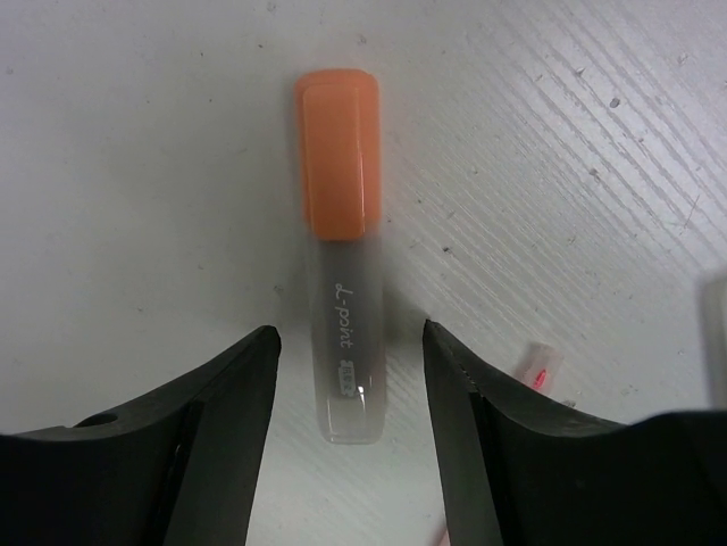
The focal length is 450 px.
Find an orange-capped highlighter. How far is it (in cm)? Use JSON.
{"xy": [336, 101], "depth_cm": 12.2}
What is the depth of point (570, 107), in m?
0.128
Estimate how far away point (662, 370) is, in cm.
15.0
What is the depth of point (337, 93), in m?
0.121
